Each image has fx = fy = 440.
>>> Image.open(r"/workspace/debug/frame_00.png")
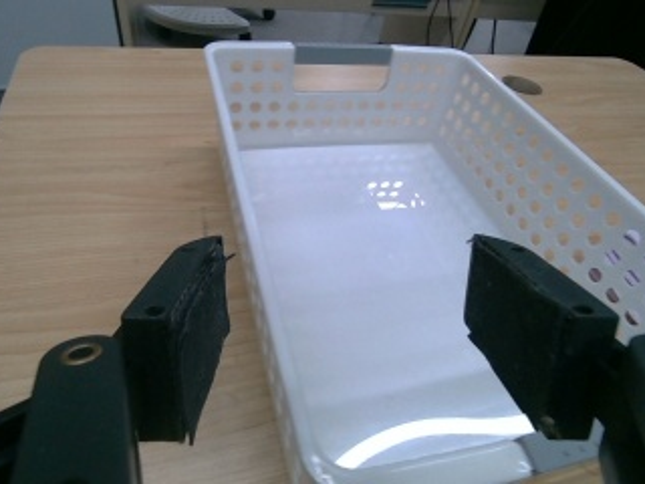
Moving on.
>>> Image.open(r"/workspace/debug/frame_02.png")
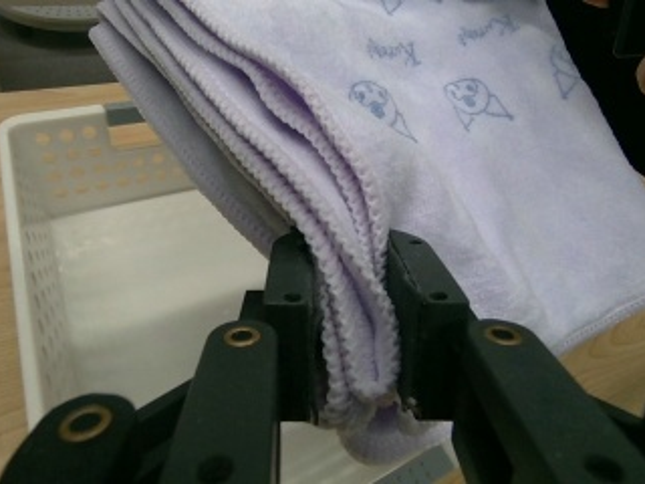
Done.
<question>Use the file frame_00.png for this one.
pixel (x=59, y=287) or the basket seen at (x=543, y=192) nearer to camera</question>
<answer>Pixel (x=59, y=287)</answer>
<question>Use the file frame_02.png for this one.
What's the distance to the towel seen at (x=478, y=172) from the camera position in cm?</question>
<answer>15.4 centimeters</answer>
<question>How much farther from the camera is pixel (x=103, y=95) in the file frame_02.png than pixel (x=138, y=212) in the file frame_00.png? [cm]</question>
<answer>16.3 centimeters</answer>
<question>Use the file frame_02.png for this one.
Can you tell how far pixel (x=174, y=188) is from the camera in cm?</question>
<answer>36.7 centimeters</answer>
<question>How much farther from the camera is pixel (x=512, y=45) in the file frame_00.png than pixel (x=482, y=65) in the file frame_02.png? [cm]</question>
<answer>163.6 centimeters</answer>
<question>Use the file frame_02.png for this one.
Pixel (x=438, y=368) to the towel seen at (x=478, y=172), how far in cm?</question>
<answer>9.3 centimeters</answer>
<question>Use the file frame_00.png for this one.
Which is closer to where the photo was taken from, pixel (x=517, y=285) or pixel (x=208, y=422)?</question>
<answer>Pixel (x=517, y=285)</answer>
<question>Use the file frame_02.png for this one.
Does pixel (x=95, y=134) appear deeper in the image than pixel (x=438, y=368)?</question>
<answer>Yes</answer>
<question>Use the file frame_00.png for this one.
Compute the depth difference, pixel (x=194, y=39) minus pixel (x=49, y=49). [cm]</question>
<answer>136.1 centimeters</answer>
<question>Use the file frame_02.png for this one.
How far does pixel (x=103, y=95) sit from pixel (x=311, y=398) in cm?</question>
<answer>47.7 centimeters</answer>
